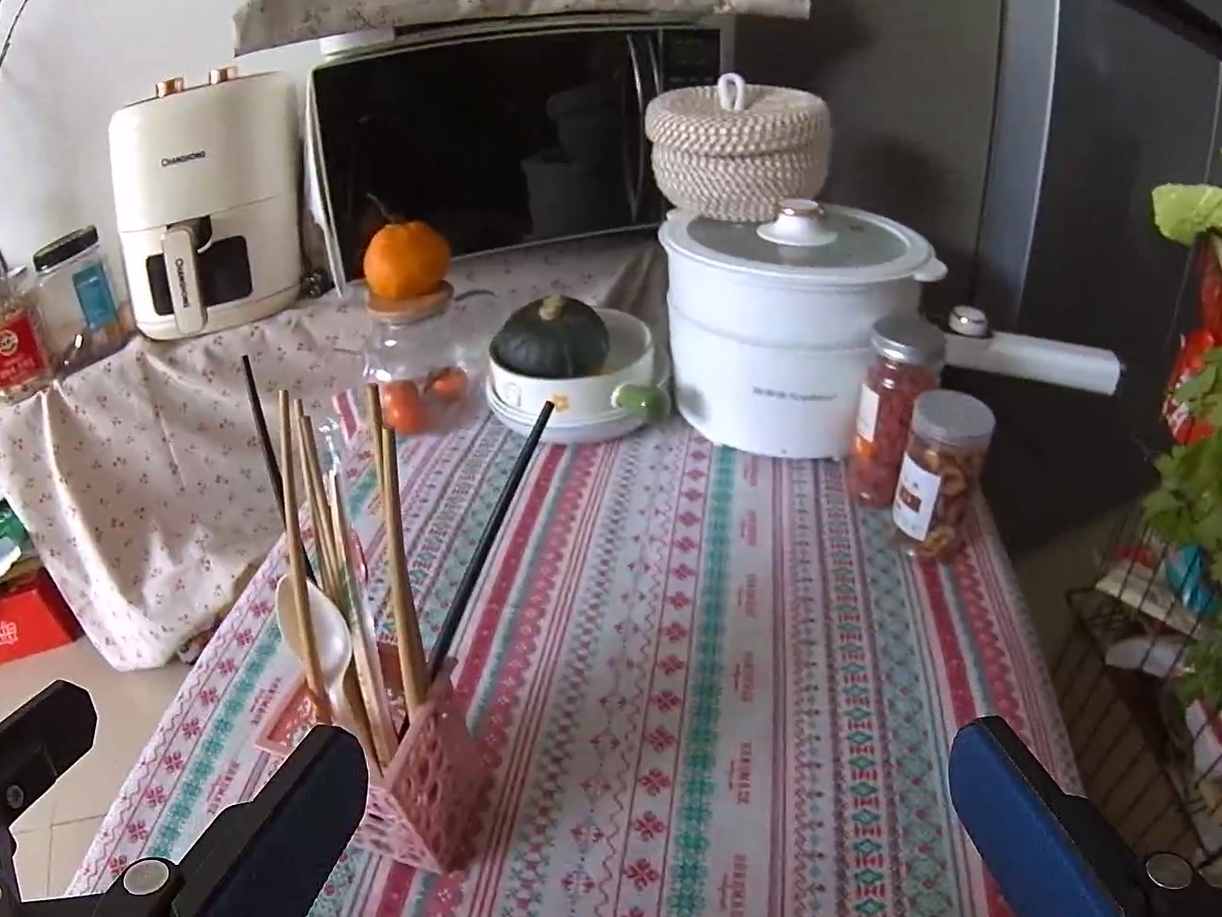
> The white pot at (x=777, y=308) is fixed in place; which horizontal direction should the dark squash at (x=554, y=337) be shifted to reach it?
right
> Would a 20 cm gap between the fingers be too small for the dark squash at (x=554, y=337)?
no
